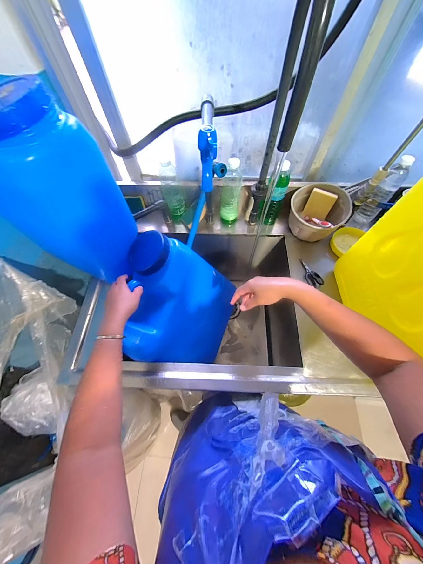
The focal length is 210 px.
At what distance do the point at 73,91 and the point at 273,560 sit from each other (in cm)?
93.2

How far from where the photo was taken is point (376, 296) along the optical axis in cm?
44.0

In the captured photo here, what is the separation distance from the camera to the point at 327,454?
22.4cm

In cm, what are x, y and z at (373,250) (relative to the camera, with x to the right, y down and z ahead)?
(35.7, -6.9, 45.4)

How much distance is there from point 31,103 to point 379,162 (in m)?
0.94

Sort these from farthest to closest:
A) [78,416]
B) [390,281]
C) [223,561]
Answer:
[390,281] → [78,416] → [223,561]

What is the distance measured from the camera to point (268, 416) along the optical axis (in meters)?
0.28

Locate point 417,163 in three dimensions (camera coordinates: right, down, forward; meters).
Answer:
(0.735, -0.422, 0.737)

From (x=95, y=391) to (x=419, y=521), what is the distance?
0.39 m

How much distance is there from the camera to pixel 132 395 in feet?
2.39

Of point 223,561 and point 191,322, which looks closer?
point 223,561

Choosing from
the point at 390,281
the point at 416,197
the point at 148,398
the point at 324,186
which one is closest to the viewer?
the point at 416,197

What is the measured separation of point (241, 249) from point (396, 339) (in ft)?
1.90

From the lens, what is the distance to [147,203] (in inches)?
29.56

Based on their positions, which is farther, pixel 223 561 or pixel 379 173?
pixel 379 173

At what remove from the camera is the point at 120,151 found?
2.356 ft

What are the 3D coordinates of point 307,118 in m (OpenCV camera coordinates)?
(0.298, -0.505, 0.639)

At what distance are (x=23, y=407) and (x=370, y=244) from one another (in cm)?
95.1

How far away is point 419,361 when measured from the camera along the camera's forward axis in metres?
0.31

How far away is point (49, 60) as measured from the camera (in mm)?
482

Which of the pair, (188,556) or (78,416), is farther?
(78,416)

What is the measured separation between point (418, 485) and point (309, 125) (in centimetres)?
82.7

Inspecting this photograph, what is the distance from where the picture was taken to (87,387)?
1.088 feet
